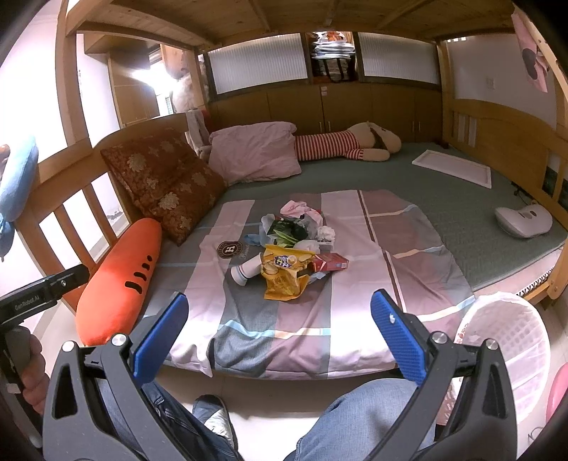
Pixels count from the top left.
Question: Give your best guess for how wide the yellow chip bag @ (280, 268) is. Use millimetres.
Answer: 102 mm

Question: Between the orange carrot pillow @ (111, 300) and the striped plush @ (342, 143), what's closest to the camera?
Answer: the orange carrot pillow

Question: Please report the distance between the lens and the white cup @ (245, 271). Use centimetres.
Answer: 48.1 cm

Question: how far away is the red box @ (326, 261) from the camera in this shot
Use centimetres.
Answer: 47.6 cm

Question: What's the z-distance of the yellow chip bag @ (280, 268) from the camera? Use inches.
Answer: 17.8 in

